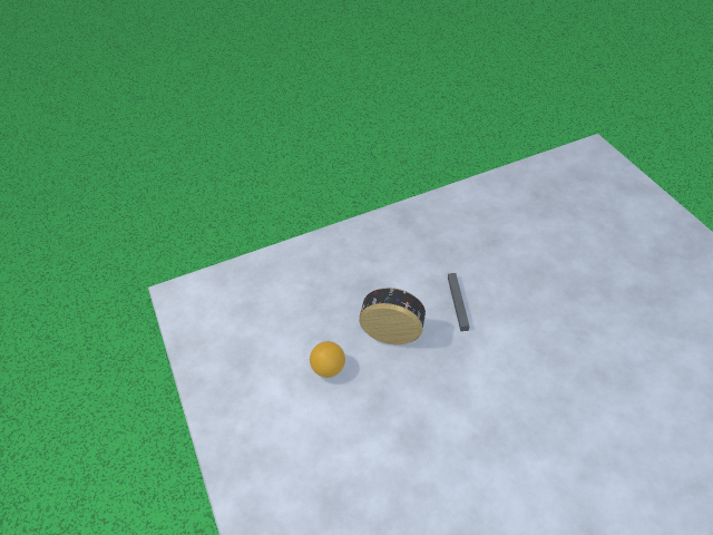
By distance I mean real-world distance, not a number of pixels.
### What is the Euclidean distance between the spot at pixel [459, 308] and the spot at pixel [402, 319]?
11.1 cm

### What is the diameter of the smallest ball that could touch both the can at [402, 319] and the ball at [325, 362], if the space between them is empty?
4.0 cm

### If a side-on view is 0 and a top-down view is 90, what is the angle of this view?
47°

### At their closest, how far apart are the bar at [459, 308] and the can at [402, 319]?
5.3 cm

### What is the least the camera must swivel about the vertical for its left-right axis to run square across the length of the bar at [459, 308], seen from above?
1°

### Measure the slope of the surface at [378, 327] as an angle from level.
90°

